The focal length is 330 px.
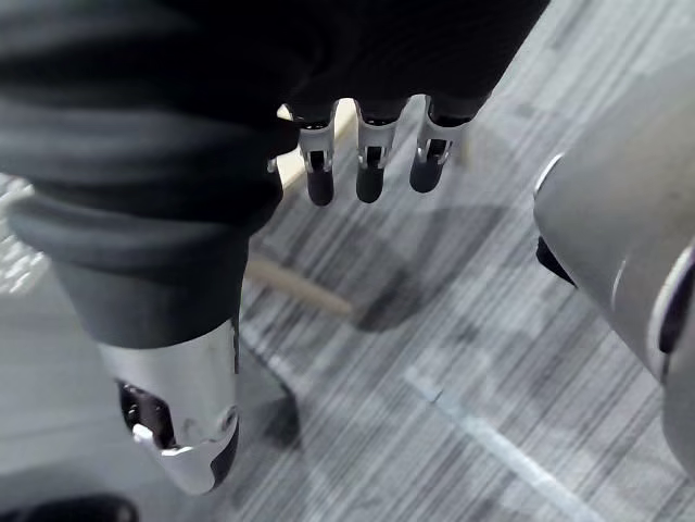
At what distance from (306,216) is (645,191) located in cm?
63.1

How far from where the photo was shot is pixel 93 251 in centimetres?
4.7

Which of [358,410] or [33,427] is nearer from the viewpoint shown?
[33,427]

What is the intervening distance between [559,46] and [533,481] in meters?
0.74

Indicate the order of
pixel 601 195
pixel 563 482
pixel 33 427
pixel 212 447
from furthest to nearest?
pixel 563 482, pixel 33 427, pixel 601 195, pixel 212 447

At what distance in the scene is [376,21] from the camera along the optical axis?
0.05 m

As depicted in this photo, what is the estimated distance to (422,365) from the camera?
1.815ft

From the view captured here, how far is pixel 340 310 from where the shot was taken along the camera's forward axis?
62.9 cm

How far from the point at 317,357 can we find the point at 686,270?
0.56 m

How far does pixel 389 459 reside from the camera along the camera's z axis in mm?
537

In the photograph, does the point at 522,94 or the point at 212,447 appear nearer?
the point at 212,447

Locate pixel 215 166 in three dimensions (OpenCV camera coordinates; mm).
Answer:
(-17, -15, 47)

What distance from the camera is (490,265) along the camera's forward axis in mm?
553

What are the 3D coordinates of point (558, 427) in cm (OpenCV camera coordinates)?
(31.5, 22.0, 46.8)

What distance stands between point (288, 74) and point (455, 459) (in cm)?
58.5

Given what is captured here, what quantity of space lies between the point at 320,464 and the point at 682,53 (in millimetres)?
928

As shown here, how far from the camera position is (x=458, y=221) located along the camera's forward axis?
0.59 metres

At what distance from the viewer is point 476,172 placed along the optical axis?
0.60 meters

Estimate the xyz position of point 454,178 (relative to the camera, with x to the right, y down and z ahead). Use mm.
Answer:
(216, -177, 610)

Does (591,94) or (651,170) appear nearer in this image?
(651,170)

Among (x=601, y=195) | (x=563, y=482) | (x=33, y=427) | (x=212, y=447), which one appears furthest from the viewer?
(x=563, y=482)

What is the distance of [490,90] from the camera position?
88 mm

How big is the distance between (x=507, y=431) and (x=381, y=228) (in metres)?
0.39
